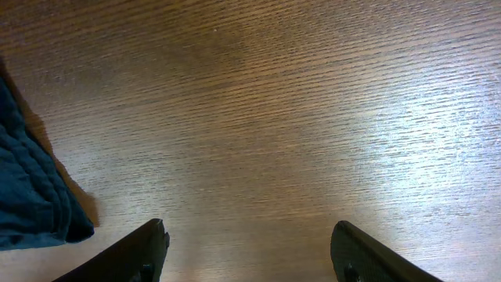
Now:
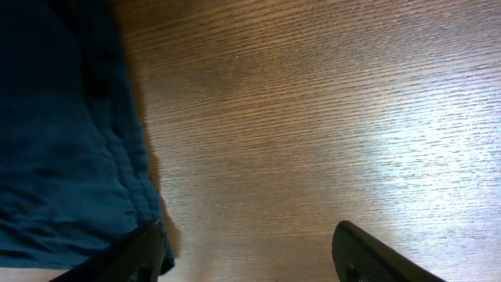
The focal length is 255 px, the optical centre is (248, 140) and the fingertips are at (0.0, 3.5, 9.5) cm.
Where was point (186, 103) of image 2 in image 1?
[164, 82]
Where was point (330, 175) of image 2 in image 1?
[316, 154]
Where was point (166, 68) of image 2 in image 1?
[140, 44]
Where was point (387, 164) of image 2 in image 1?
[373, 142]
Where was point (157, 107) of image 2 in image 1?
[133, 87]
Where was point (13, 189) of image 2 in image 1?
out of view
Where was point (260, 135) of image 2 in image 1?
[242, 115]
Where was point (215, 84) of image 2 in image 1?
[193, 61]
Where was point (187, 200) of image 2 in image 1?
[170, 185]
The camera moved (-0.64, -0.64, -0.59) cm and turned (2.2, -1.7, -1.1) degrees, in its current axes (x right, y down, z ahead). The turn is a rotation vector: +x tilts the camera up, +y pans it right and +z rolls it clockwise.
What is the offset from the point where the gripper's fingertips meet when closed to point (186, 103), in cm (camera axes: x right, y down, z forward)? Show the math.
Match in image 1: (164, 82)
Lens distortion: small, but there's too little parallax to triangulate reliably
Depth ≈ 15.8 cm
Right of the camera = (x - centre x) × depth / focal length = (186 - 248) × 15.8 / 255 = -3.8 cm
Down from the camera = (y - centre y) × depth / focal length = (103 - 140) × 15.8 / 255 = -2.3 cm
From the fingertips = (right, down, depth) - fingertips = (-3.8, -2.3, 15.8) - (0.0, 3.5, 9.5) = (-3.8, -5.8, 6.3) cm
Between the fingers? no
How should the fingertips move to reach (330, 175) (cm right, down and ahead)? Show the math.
Match in image 1: (316, 154)
Lens distortion: small, but there's too little parallax to triangulate reliably
Depth ≈ 16.8 cm
Right of the camera = (x - centre x) × depth / focal length = (330 - 248) × 16.8 / 255 = 5.4 cm
Down from the camera = (y - centre y) × depth / focal length = (175 - 140) × 16.8 / 255 = 2.3 cm
From the fingertips = (right, down, depth) - fingertips = (5.4, 2.3, 16.8) - (0.0, 3.5, 9.5) = (5.4, -1.2, 7.3) cm
Between the fingers? no
